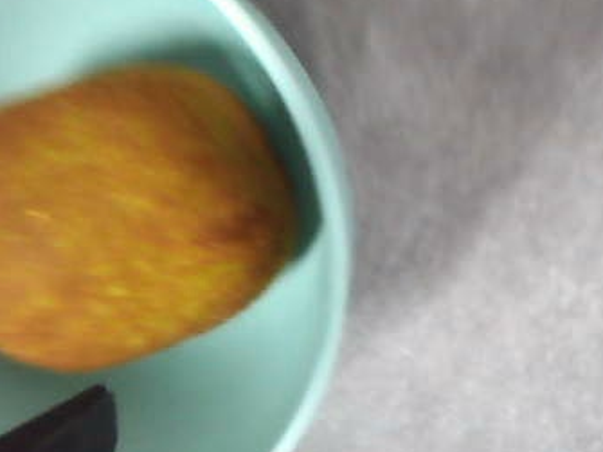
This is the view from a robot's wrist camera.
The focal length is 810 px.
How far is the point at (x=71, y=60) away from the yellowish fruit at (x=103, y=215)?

They're about 1.8 inches apart.

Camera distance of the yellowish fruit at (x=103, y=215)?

Around 6.0 inches.

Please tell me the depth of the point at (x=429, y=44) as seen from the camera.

The depth is 6.6 inches.

